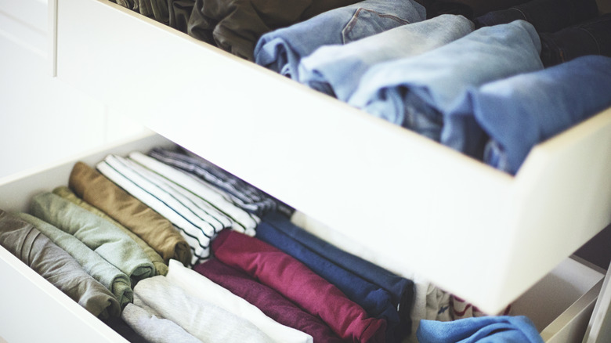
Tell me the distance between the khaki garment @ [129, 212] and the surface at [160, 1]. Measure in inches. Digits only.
13.6

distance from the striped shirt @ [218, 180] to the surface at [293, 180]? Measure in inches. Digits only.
17.1

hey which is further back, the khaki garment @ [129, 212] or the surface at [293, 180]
khaki garment @ [129, 212]

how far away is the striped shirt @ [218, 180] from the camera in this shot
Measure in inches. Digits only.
52.7

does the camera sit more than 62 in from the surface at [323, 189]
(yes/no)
no

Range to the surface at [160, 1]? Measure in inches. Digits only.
41.0

